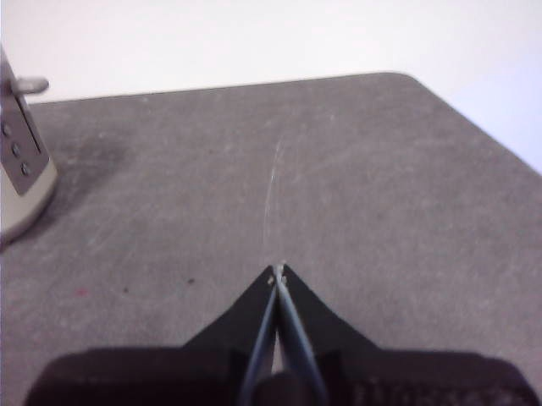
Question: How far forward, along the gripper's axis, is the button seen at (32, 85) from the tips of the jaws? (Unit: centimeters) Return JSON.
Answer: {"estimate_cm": 26.9}

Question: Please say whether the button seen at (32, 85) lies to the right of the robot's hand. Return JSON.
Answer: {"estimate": false}

